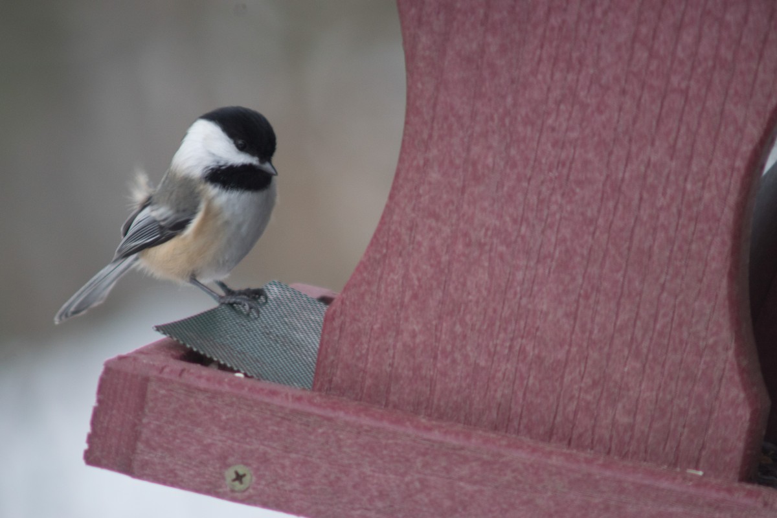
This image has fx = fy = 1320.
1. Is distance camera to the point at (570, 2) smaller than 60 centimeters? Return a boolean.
true
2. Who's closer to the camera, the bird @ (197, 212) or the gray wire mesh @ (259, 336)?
the gray wire mesh
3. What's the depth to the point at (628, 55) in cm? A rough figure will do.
33 centimeters
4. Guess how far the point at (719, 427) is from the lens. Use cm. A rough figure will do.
33 centimeters
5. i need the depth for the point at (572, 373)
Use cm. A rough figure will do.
33 centimeters
